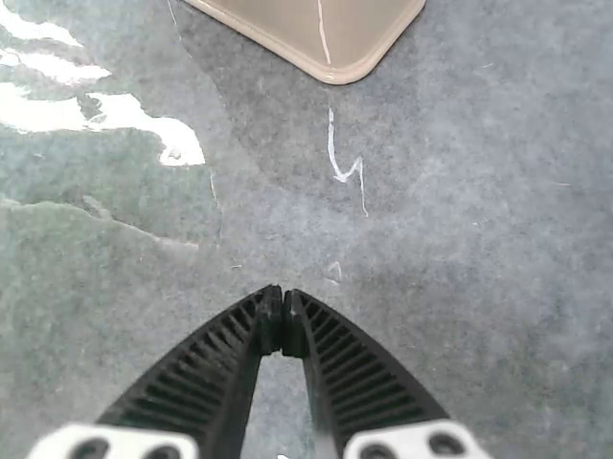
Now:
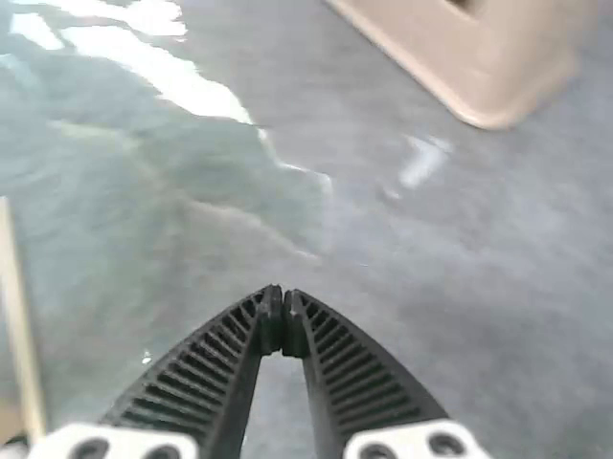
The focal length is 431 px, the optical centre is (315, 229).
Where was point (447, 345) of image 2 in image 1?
hidden
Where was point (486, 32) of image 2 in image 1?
out of view
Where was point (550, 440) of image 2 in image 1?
[469, 410]
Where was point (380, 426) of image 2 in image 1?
on the gripper
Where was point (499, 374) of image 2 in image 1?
[400, 351]
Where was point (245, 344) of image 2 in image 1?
on the gripper
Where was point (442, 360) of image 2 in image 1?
hidden
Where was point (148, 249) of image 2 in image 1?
out of view
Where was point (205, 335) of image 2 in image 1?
on the gripper
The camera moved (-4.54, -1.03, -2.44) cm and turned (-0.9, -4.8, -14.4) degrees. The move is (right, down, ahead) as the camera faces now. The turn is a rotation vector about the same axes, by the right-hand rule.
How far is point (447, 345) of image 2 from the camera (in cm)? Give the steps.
In image 1: hidden, so can't triangulate
Depth by eye ≈ 19.3 cm
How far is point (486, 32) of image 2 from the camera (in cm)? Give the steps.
In image 1: out of view, so can't triangulate
Depth by eye ≈ 18.1 cm
